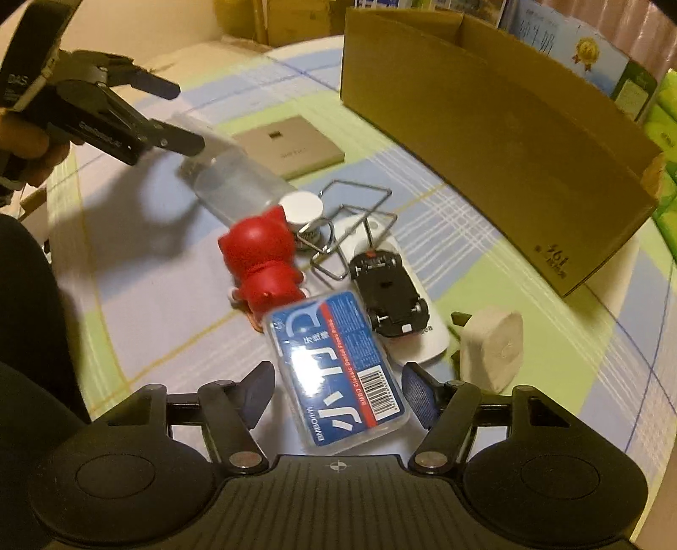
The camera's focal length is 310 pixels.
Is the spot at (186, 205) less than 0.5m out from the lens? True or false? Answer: true
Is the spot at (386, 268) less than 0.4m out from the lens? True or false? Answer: true
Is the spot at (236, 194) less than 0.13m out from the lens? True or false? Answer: false
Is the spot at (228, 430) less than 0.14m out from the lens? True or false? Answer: true
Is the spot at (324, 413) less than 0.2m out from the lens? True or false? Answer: true
